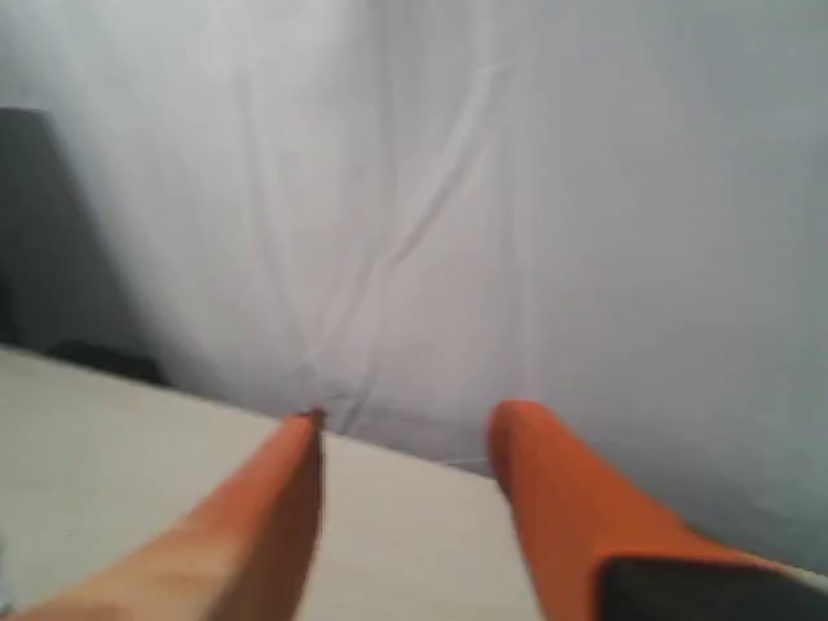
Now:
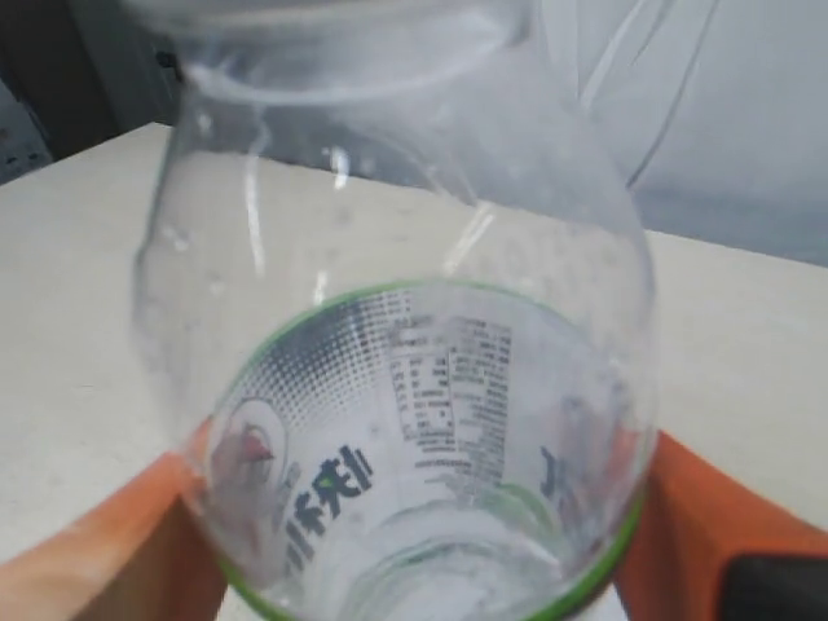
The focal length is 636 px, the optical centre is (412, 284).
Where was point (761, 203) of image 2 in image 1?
[429, 430]
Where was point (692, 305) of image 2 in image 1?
[365, 513]
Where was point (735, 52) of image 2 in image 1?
[396, 333]
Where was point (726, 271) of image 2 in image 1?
[396, 483]
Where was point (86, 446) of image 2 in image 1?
out of view
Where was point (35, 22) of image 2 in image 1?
out of view
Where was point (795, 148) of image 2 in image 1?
[439, 394]
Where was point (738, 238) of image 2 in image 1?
[420, 454]
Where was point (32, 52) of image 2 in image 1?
out of view
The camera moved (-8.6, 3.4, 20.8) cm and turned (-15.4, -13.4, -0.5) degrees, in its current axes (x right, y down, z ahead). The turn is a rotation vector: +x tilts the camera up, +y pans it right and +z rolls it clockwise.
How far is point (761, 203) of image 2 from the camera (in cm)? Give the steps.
Same point in image 1: (429, 430)
Lens distortion: small
With the camera's turn undone = (429, 430) rotated by (15.4, 13.4, 0.5) degrees = (580, 259)
Disparity in x = 580 − 761 = -181 px
Pixels from centre = 580 − 412 = 168 px
Depth = (focal length × move right − pixels from centre × move ahead) ÷ disparity = (636 × (-8.6) − 168 × 20.8) ÷ (-181) = (-5469.6 − 3494.4) ÷ (-181) = -8964 ÷ (-181) = 49.5 cm
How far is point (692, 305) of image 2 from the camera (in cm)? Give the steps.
Same point in image 1: (365, 513)
Lens distortion: small
With the camera's turn undone = (365, 513) rotated by (15.4, 13.4, 0.5) degrees = (513, 334)
Disparity in x = 513 − 692 = -179 px
Pixels from centre = 513 − 412 = 101 px
Depth = (focal length × move right − pixels from centre × move ahead) ÷ disparity = (636 × (-8.6) − 101 × 20.8) ÷ (-179) = (-5469.6 − 2100.8) ÷ (-179) = -7570.4 ÷ (-179) = 42.3 cm
